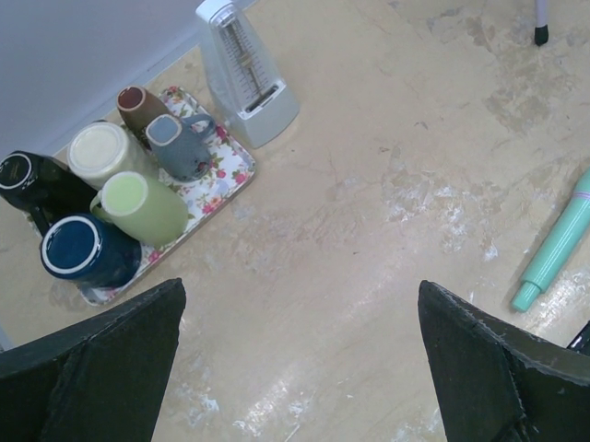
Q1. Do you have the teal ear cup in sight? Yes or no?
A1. No.

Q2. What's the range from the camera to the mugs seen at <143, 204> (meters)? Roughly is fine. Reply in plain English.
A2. Around 0.47 meters.

